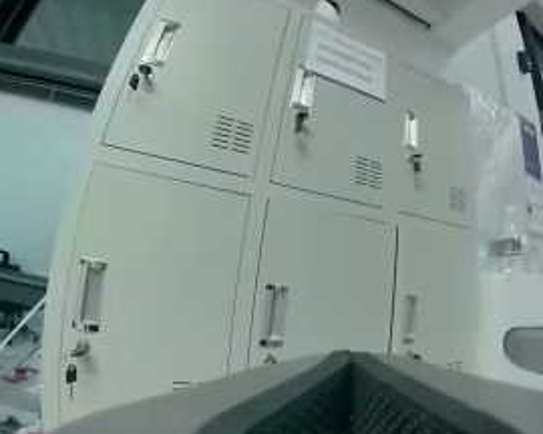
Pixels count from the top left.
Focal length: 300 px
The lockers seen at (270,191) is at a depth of 55.3 cm.
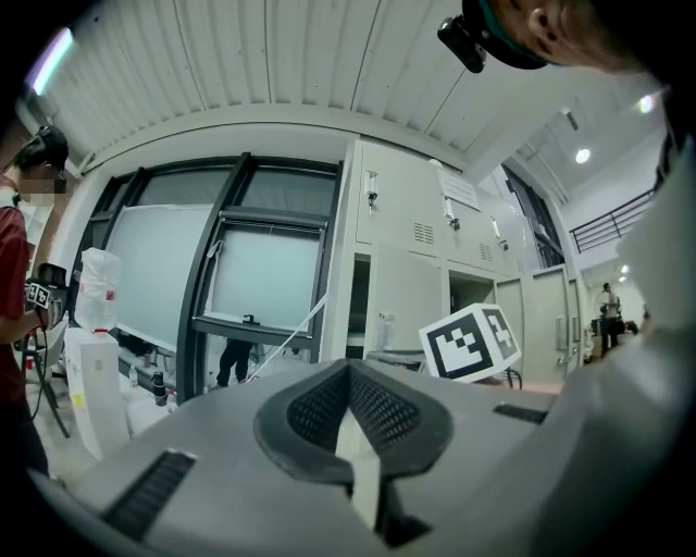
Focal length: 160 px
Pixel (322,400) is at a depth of 7.5 cm.
